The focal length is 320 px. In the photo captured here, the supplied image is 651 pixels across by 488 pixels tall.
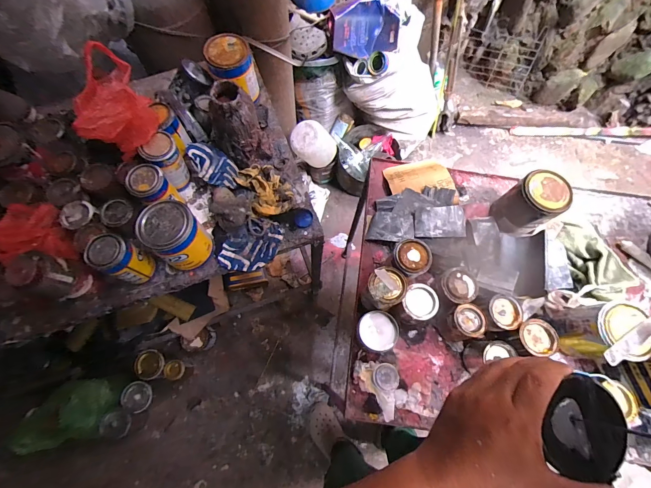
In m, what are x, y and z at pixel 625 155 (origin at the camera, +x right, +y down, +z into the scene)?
(1.600, -0.472, 1.734)

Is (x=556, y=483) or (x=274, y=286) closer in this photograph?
(x=556, y=483)

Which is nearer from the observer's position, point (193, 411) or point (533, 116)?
point (193, 411)

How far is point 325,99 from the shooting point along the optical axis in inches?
54.13

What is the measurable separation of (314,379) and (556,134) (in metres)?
1.808

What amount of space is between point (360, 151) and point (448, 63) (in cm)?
62.3

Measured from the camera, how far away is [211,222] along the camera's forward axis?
75.2cm

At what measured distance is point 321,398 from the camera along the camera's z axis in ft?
4.134

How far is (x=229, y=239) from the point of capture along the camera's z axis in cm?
71.8

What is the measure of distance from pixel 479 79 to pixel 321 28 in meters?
1.091

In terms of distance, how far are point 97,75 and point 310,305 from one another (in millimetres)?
1048

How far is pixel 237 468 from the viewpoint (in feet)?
3.939

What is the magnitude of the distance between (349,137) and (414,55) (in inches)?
16.41

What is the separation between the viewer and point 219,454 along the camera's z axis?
121.4cm

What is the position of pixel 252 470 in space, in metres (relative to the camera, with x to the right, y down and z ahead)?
(-0.282, 0.873, 1.188)

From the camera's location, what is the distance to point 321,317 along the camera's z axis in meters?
1.392

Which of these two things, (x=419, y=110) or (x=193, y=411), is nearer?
(x=193, y=411)

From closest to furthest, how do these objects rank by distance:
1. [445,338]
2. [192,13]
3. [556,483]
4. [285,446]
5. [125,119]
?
[556,483], [125,119], [445,338], [192,13], [285,446]

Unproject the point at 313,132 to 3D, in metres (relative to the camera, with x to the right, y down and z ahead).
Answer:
(-0.049, -0.451, 1.283)

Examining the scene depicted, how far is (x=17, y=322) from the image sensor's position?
639 mm

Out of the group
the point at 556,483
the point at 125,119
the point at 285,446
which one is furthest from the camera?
the point at 285,446

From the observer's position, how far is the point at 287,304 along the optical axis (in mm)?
1407

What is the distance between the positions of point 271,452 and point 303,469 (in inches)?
5.32
